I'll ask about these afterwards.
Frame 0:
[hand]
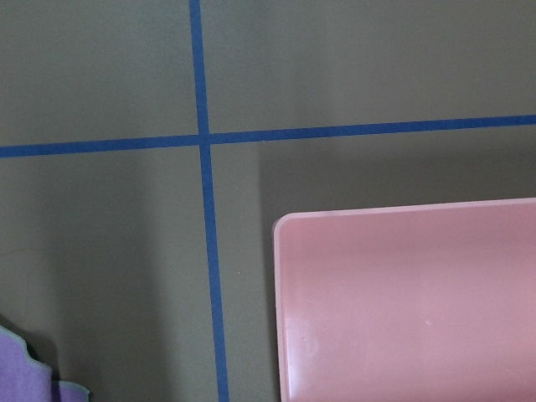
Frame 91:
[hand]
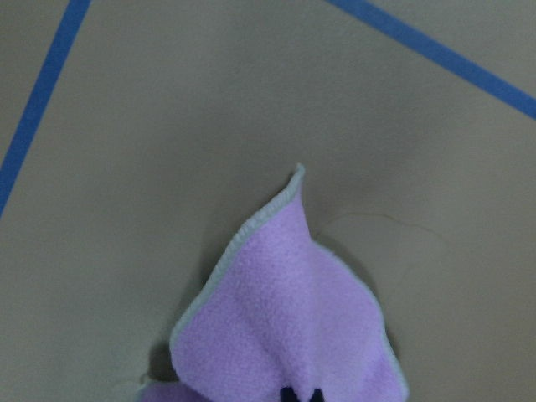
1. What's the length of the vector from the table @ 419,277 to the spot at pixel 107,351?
It comes to 183mm.
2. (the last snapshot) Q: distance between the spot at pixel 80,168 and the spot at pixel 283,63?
About 121mm, straight-line.
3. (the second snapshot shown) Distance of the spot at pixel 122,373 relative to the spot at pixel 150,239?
My estimate is 81mm.
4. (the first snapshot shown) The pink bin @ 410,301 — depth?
That's 383mm.
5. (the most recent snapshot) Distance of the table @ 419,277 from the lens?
The camera is 225mm from the table @ 419,277.
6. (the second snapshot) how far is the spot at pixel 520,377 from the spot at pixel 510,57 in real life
The distance is about 191mm.
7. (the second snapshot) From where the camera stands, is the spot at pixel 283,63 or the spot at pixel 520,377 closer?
Should be the spot at pixel 283,63.
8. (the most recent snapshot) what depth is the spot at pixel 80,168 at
It's 205mm away.
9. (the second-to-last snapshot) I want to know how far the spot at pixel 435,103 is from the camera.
I'd say 386mm.
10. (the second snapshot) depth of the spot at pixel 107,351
About 219mm.
